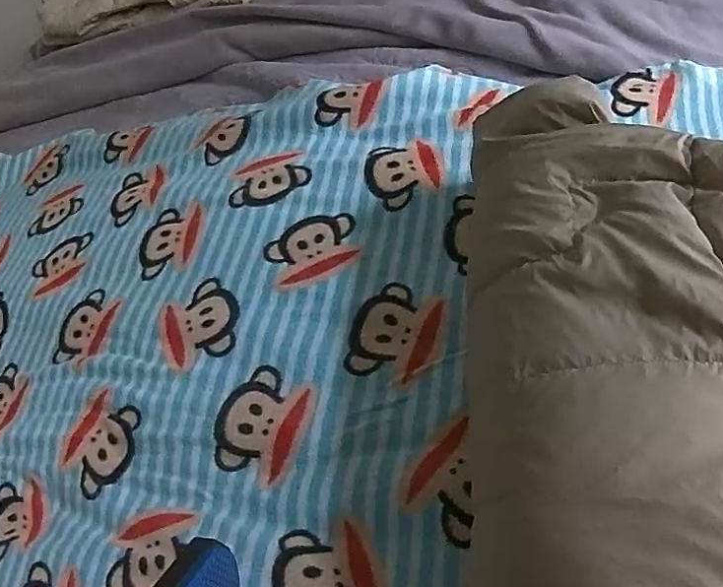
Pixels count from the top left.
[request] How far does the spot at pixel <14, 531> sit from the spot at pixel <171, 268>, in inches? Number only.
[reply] 10.3
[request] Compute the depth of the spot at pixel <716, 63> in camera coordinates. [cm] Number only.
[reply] 53.1
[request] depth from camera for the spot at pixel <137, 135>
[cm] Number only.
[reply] 67.9
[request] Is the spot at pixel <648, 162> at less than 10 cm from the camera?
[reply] no
